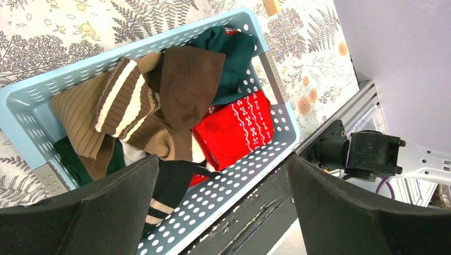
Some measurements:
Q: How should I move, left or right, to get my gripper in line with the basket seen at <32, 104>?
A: Going by the photo, left.
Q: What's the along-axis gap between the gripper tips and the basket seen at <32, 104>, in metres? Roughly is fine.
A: 0.08 m in the pointing direction.
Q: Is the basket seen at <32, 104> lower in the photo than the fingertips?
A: No.
